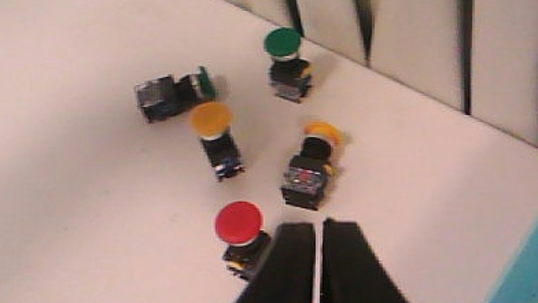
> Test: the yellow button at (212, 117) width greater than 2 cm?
Yes
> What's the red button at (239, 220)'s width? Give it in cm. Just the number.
4
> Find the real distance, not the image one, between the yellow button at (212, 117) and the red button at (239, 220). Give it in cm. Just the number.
11
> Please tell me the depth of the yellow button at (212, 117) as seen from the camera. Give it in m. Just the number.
0.60
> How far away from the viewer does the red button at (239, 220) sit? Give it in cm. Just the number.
53
